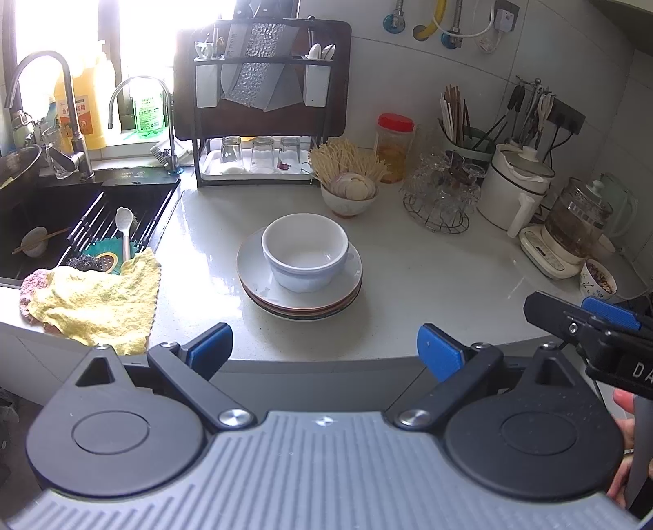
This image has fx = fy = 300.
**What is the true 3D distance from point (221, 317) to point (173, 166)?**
18.7 inches.

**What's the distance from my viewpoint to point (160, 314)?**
15.7 inches.

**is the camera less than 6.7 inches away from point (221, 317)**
No.

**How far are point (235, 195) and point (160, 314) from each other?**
13.1 inches.

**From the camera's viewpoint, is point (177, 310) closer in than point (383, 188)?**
Yes.

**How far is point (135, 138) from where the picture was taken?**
28.8 inches.

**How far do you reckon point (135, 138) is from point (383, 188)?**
28.8 inches.

